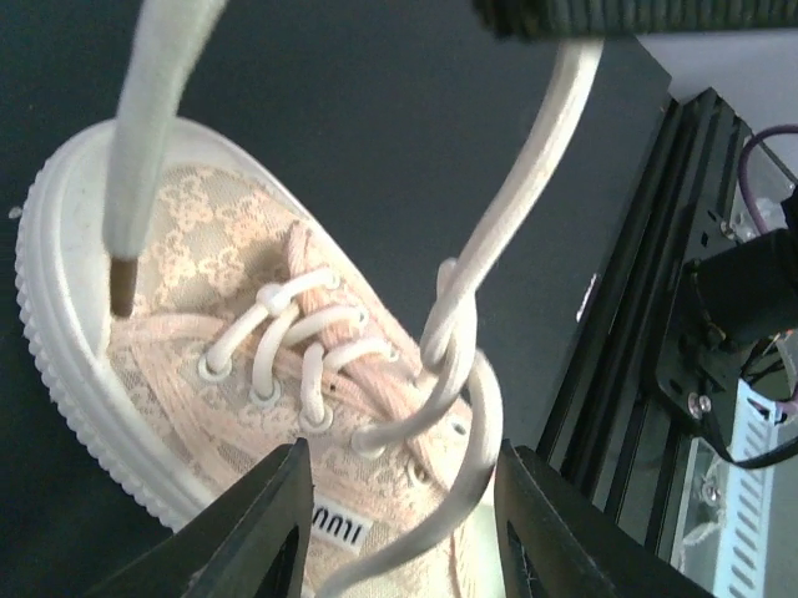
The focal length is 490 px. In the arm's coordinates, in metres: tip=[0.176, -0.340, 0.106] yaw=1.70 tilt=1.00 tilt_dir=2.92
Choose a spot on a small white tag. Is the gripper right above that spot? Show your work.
Small white tag: pixel (339, 526)
Spot straight below the gripper: (337, 488)
Error right in the image ≈ 0.002 m
Error up in the image ≈ -0.009 m
Image right, in the arm's axes = (cos(yaw), sin(yaw)) = (cos(1.70), sin(1.70)) = (-0.129, 0.992)
Image up, in the arm's axes = (-sin(yaw), cos(yaw)) = (-0.992, -0.129)
Move = error right · image right + error up · image up = 0.002 · (-0.129, 0.992) + (-0.009) · (-0.992, -0.129) = (0.009, 0.003) m
Target = tip + move = (0.176, -0.340) + (0.009, 0.003) = (0.185, -0.337) m
Distance to move = √(0.009² + 0.003²) = 0.009 m
Lined up (within 0.02 m)? 0.009 < 0.02, so yes
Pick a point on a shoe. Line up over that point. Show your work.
Shoe: pixel (256, 343)
Spot straight below the gripper: (337, 488)
Error right in the image ≈ -0.024 m
Error up in the image ≈ 0.037 m
Image right, in the arm's axes = (cos(yaw), sin(yaw)) = (cos(1.70), sin(1.70)) = (-0.129, 0.992)
Image up, in the arm's axes = (-sin(yaw), cos(yaw)) = (-0.992, -0.129)
Move = error right · image right + error up · image up = -0.024 · (-0.129, 0.992) + 0.037 · (-0.992, -0.129) = (-0.034, -0.029) m
Target = tip + move = (0.176, -0.340) + (-0.034, -0.029) = (0.142, -0.369) m
Distance to move = √((-0.034)² + (-0.029)²) = 0.045 m
Lined up to begin with (within 0.02 m)? 0.045 ≥ 0.02, so no
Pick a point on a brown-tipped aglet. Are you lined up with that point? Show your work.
Brown-tipped aglet: pixel (126, 277)
Spot straight below the gripper: (337, 488)
Error right in the image ≈ -0.061 m
Error up in the image ≈ 0.051 m
Image right, in the arm's axes = (cos(yaw), sin(yaw)) = (cos(1.70), sin(1.70)) = (-0.129, 0.992)
Image up, in the arm's axes = (-sin(yaw), cos(yaw)) = (-0.992, -0.129)
Move = error right · image right + error up · image up = -0.061 · (-0.129, 0.992) + 0.051 · (-0.992, -0.129) = (-0.043, -0.067) m
Target = tip + move = (0.176, -0.340) + (-0.043, -0.067) = (0.133, -0.407) m
Distance to move = √((-0.043)² + (-0.067)²) = 0.080 m
Lined up (within 0.02 m)? 0.080 ≥ 0.02, so no
